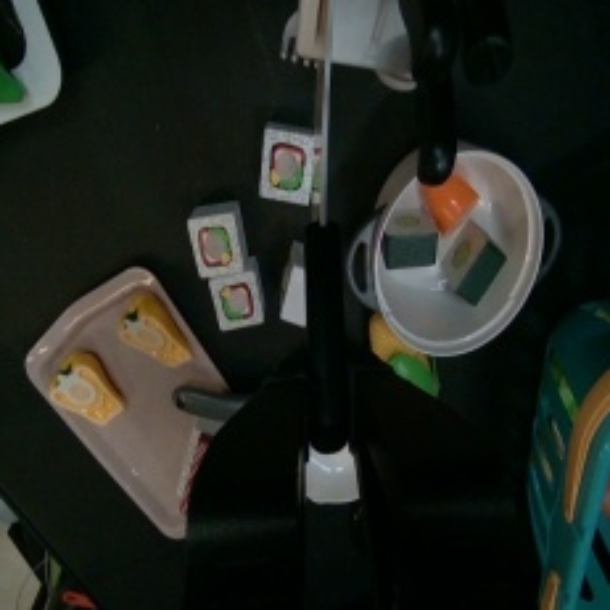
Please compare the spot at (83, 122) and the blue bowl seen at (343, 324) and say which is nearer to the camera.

Blue bowl not visible.

Does this frame include the pink tray? Write 1 for yes and 0 for no.

1

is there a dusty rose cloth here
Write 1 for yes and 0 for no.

0

Point to a white pot.

(421, 310)

depth of the spot at (143, 246)
Answer in m.

0.33

